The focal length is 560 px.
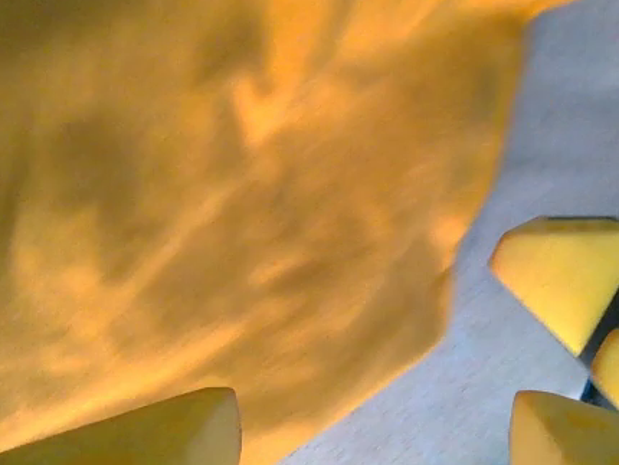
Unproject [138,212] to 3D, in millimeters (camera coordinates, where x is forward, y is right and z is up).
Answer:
(121, -35, 4)

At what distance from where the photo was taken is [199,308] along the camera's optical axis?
144 millimetres

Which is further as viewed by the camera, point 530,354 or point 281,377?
point 530,354

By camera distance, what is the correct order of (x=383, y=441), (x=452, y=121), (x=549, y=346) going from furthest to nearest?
(x=549, y=346), (x=383, y=441), (x=452, y=121)

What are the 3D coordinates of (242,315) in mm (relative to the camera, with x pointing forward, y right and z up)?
(155, -18, -22)

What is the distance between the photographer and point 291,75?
14.0 cm

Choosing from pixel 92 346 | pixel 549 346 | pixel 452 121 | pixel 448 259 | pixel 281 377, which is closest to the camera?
pixel 92 346

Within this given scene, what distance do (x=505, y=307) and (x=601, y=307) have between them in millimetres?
159

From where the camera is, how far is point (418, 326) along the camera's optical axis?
0.231m

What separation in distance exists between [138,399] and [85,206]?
0.055m

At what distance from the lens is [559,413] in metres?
0.077

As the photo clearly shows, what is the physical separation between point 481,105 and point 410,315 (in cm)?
8.6

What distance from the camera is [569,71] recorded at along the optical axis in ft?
1.040

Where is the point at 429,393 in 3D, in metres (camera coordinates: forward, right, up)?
(0.329, 0.071, -0.095)

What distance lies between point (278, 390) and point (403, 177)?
3.17 inches

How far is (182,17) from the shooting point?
11.4 cm

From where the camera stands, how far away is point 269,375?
6.83 inches

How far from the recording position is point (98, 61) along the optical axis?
4.09 inches

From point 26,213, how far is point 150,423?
4.8 cm

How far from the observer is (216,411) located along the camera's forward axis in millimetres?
84

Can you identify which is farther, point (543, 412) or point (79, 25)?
point (79, 25)

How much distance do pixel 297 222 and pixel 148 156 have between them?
0.172ft

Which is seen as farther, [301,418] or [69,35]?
[301,418]
